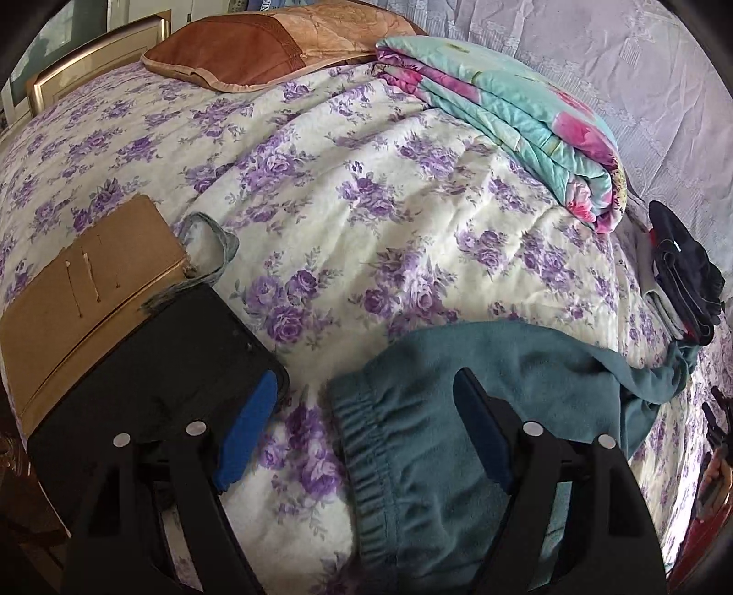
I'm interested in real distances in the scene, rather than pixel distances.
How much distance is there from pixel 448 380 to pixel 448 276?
0.241 feet

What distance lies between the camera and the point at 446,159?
0.244 meters

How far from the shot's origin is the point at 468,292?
179 millimetres

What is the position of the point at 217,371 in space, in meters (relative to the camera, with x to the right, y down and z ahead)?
(-0.067, 0.033, 0.114)

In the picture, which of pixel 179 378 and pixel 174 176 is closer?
pixel 179 378

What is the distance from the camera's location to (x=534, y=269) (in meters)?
0.210

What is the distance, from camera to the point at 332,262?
0.163m

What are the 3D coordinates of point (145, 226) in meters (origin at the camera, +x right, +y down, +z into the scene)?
(-0.139, -0.047, 0.136)

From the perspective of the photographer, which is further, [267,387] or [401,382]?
[401,382]

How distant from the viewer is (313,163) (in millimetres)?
201

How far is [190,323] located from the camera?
12.0cm

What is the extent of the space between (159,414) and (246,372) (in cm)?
4.8

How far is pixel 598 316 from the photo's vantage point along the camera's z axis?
199 millimetres

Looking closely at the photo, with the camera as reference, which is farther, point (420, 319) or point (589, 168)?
point (589, 168)

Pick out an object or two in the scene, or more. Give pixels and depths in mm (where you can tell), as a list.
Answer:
- cream bedspread (367, 220): 183 mm
- brown cardboard box (92, 293)
- brown pillow (238, 55)
- teal fleece pants (440, 403): 128 mm

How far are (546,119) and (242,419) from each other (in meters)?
0.425

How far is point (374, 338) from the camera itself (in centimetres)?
14.0

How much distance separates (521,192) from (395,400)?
0.896ft
